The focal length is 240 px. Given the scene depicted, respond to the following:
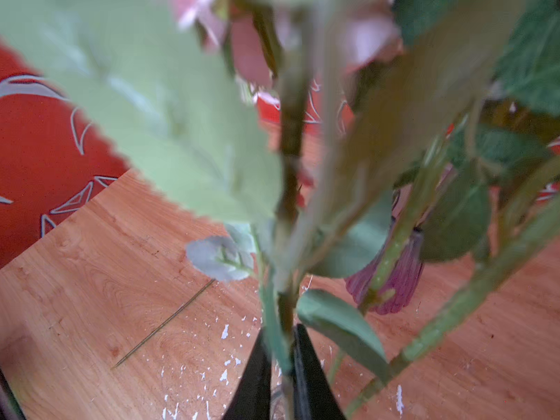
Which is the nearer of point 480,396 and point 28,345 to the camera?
point 480,396

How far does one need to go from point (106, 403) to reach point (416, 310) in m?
0.47

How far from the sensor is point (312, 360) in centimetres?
7.5

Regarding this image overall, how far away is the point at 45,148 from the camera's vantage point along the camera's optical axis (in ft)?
1.73

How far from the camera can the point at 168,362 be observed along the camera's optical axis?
36.3 cm

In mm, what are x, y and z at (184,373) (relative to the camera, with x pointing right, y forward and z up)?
(-140, 352, -223)

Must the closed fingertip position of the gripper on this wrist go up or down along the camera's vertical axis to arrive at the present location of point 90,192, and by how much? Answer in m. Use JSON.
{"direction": "up", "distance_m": 0.092}

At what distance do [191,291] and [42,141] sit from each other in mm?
470

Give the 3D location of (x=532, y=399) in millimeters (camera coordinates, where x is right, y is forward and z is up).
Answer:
(311, 293, -217)

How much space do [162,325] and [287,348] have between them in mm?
390

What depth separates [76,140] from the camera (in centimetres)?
56.9

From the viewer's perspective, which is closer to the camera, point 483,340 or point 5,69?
point 483,340

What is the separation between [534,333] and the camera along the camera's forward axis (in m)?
0.33

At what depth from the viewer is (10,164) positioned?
492 mm

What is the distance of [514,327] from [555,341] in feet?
0.15

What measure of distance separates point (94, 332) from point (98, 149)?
1.421 ft

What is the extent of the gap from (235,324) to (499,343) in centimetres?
38.0

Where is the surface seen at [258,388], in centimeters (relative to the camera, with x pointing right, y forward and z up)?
(-0.6, 6.5, -4.5)

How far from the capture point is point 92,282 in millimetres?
455

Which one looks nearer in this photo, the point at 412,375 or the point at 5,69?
the point at 412,375

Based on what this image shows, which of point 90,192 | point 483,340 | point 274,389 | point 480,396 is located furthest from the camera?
point 90,192

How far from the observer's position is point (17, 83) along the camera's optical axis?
0.46 metres

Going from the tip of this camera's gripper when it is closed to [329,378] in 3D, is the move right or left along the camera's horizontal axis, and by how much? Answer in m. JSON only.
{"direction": "right", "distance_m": 0.069}

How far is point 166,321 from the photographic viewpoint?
1.306 ft

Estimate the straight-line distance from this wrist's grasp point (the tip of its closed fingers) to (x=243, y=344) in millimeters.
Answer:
309

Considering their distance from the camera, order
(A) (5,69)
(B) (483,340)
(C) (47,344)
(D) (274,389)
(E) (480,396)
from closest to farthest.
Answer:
1. (D) (274,389)
2. (E) (480,396)
3. (B) (483,340)
4. (C) (47,344)
5. (A) (5,69)

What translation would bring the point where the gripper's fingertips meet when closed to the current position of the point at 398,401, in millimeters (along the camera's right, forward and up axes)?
(152, 210, -181)
